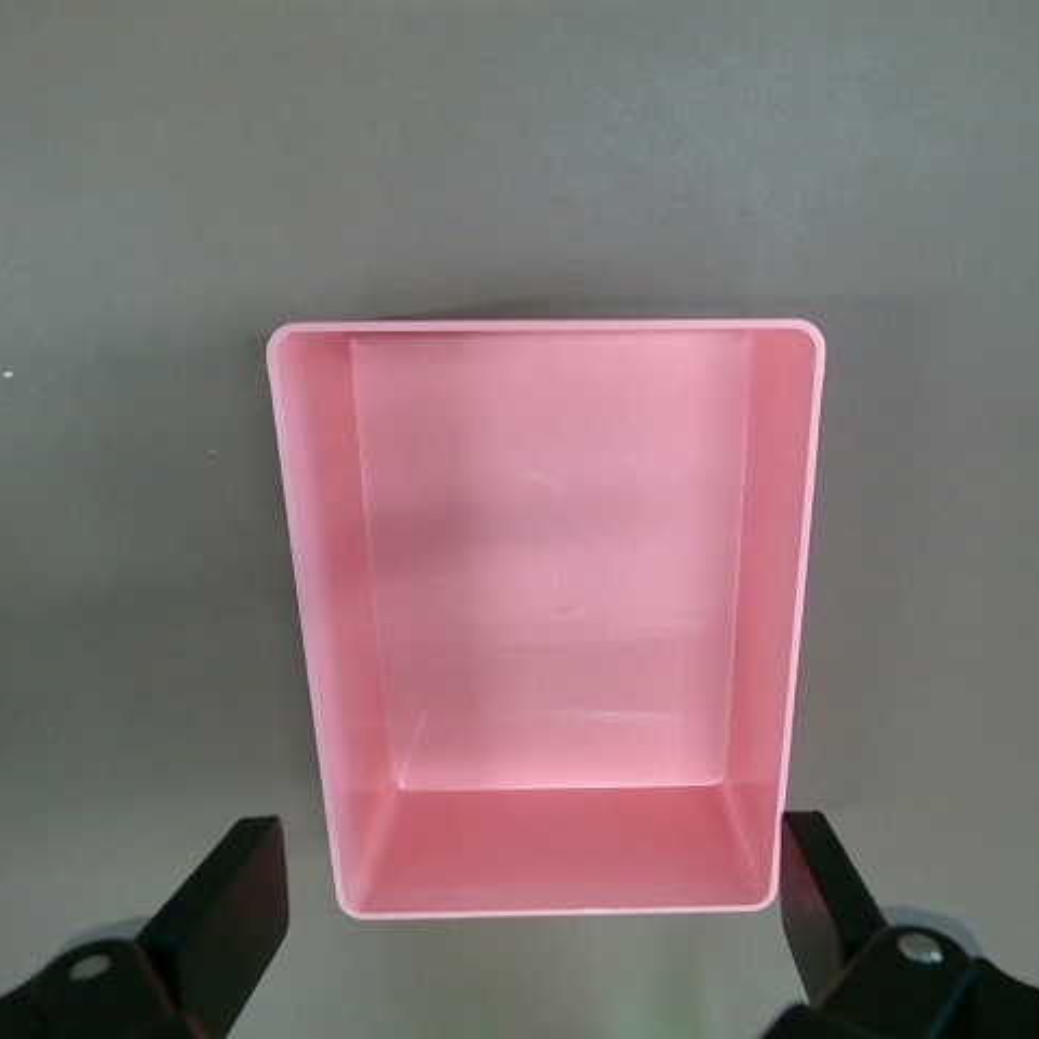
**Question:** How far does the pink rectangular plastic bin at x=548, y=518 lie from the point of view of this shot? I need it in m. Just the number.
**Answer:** 0.488

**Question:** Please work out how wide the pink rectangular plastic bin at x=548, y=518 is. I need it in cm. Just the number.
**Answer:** 24.3

